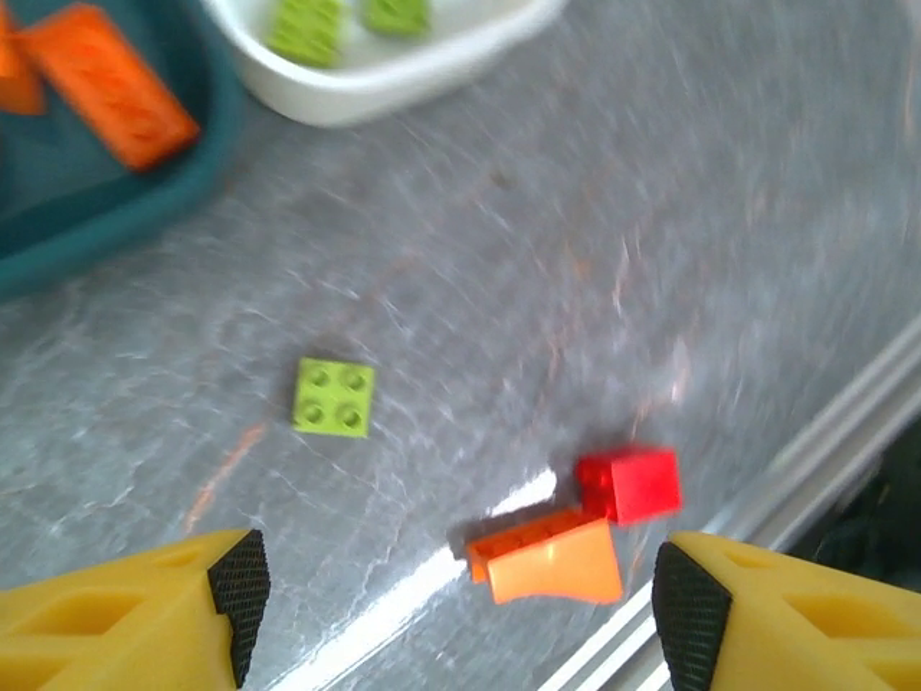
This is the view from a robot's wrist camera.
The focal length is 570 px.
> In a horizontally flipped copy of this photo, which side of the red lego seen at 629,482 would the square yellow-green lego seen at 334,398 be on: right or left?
right
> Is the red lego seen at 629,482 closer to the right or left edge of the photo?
right
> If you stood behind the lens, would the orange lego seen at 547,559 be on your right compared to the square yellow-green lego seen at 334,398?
yes
